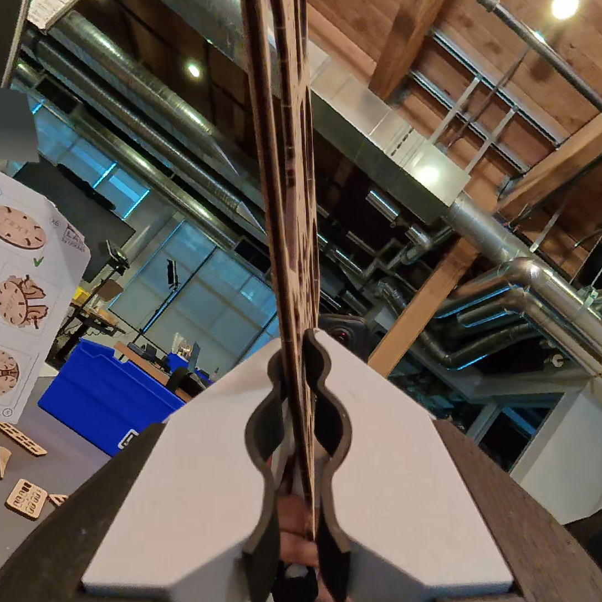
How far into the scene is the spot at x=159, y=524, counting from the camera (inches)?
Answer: roughly 2.7 in
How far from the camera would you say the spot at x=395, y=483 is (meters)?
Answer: roughly 0.076 m
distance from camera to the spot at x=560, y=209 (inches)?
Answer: roughly 126.1 in
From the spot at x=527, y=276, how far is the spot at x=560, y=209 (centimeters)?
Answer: roughly 82.3 cm
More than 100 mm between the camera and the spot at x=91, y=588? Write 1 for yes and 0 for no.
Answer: 0
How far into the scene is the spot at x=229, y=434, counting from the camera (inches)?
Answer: roughly 3.5 in
